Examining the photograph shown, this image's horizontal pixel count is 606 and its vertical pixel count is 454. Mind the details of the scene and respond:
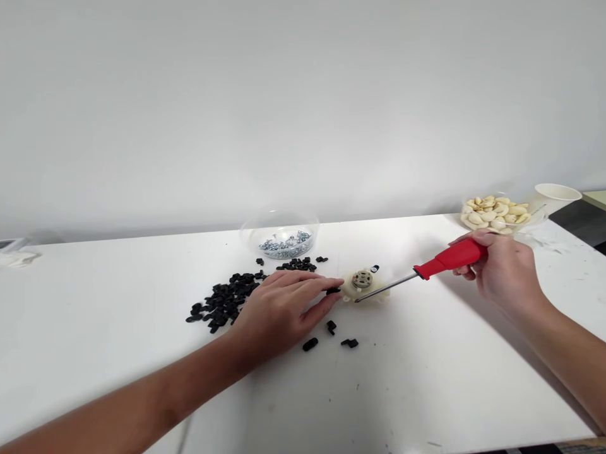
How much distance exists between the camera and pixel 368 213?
48.5cm

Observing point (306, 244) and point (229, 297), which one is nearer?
point (229, 297)

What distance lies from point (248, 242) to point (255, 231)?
3.5 centimetres

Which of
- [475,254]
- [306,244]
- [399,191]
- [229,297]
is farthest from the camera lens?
[399,191]

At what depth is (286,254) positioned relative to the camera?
14.52 inches

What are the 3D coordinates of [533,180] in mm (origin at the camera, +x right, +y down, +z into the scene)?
(599, -163, 425)

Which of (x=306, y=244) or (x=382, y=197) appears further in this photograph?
(x=382, y=197)

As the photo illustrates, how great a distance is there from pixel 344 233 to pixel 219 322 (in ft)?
0.880

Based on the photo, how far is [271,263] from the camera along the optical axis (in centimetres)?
37.0

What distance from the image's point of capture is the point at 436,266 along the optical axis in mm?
224

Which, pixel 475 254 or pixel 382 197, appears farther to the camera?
pixel 382 197

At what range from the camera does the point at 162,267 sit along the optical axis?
16.25 inches

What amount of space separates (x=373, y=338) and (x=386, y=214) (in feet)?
1.180

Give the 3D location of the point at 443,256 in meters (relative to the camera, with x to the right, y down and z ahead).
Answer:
(0.179, 0.051, 0.229)

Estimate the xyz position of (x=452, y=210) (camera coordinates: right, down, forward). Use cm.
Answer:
(41.2, -6.1, 48.9)

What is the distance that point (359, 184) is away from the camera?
1.425ft

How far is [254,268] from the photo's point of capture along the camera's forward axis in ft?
1.195

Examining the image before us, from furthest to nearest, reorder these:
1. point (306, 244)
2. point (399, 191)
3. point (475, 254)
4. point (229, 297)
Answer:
point (399, 191) > point (306, 244) > point (229, 297) > point (475, 254)

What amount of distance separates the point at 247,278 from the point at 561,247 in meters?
0.566

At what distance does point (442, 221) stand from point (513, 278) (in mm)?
236

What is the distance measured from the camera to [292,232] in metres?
0.420

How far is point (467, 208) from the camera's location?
1.140ft

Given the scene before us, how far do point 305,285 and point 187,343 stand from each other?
0.621 feet
